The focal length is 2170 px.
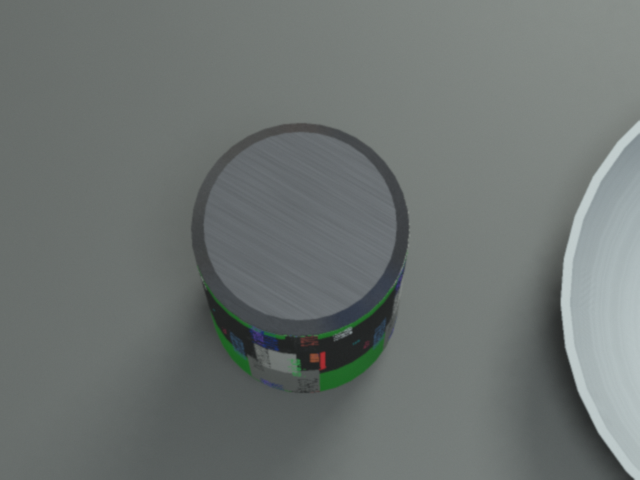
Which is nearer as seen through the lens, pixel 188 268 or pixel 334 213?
pixel 334 213

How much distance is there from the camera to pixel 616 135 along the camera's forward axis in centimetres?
78.4

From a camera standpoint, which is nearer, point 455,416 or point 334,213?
point 334,213

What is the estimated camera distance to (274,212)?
2.141 ft

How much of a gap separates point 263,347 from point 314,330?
38 mm

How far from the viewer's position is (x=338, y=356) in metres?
0.697

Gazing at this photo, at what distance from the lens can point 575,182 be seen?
2.559ft

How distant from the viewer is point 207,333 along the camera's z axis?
2.521 ft

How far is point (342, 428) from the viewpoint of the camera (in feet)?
2.496

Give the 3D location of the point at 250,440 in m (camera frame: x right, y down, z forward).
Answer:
(-0.024, 0.070, 0.760)

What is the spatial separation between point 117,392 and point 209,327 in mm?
40

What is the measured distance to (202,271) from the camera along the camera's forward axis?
2.140 feet

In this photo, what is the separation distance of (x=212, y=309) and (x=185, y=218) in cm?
8.8

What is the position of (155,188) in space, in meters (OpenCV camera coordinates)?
(-0.059, -0.019, 0.780)

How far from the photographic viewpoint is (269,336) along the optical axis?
0.657m

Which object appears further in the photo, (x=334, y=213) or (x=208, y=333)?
(x=208, y=333)

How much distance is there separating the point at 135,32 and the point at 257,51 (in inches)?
1.78
